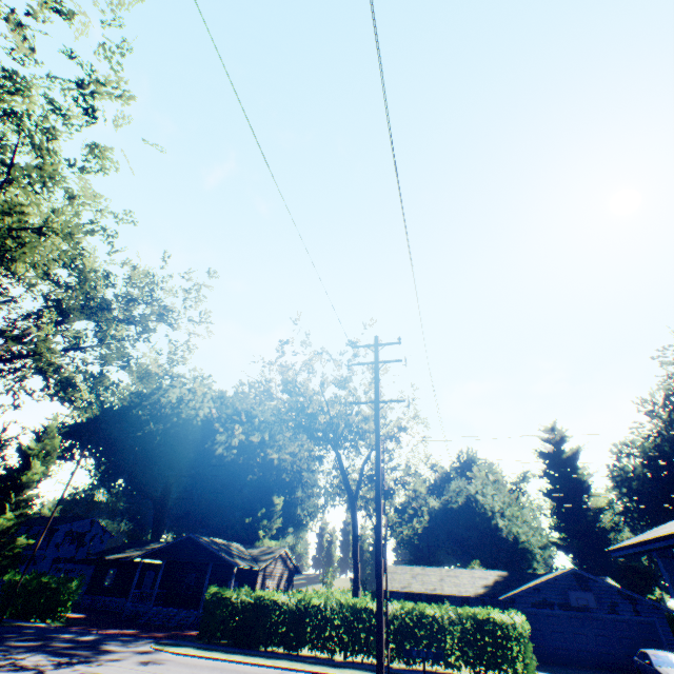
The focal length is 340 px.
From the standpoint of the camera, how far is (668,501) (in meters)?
38.4

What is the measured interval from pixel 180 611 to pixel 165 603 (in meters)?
7.38

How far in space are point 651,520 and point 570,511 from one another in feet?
32.6

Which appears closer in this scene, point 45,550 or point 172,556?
point 172,556

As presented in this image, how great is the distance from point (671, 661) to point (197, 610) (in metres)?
33.5

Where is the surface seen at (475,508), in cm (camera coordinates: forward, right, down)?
(5838, 2399, 2964)

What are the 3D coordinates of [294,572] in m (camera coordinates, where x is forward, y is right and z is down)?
(41.72, -5.28, 29.14)

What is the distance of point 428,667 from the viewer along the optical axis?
1975 centimetres

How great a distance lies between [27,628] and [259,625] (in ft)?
51.7

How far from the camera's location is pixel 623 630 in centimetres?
2400

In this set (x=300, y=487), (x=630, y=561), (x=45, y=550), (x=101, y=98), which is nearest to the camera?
(x=101, y=98)

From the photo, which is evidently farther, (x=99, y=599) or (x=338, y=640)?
(x=99, y=599)

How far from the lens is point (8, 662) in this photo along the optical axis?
14.7 meters

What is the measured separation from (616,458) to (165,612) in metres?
51.3

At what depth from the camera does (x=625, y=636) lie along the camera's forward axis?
938 inches

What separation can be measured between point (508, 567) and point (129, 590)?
54068mm

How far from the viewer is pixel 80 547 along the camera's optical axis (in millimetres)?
53938

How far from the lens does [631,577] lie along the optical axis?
36.8m

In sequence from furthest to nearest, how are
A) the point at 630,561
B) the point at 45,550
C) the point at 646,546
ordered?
the point at 45,550, the point at 630,561, the point at 646,546

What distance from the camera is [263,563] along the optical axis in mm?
33719

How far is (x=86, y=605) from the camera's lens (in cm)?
3859

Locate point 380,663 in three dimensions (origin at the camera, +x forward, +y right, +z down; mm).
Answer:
(8305, 1077, 8058)

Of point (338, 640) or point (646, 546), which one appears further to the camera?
point (338, 640)
